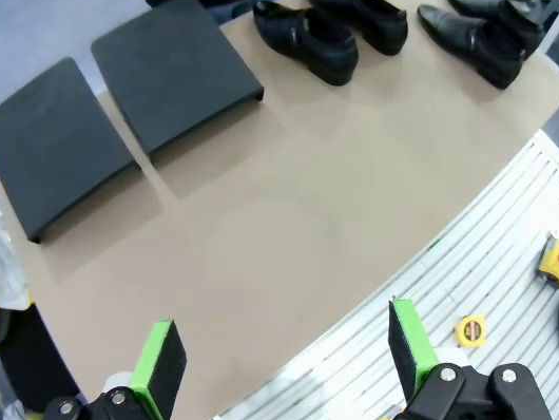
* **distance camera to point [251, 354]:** 51cm
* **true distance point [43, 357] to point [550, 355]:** 135cm
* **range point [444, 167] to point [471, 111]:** 16cm
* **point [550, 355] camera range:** 62cm
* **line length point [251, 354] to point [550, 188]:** 78cm
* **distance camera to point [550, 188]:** 76cm
